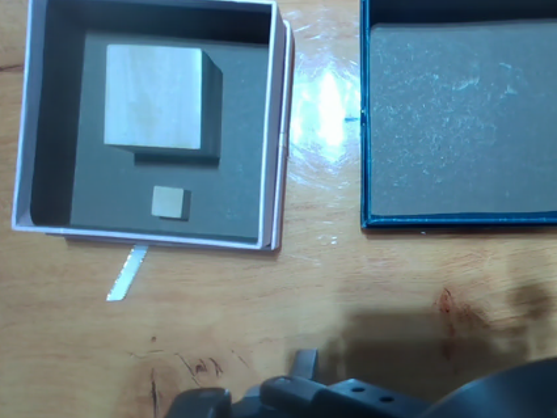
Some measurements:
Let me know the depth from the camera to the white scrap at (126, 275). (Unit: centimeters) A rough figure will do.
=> 44 cm
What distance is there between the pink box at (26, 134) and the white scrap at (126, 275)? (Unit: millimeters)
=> 122 mm
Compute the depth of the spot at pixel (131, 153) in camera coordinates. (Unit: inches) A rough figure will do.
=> 17 in
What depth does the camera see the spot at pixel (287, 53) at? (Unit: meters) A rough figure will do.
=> 0.39 m
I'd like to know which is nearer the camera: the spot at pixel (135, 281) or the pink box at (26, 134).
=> The pink box at (26, 134)
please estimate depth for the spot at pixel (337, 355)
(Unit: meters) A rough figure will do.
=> 0.42 m
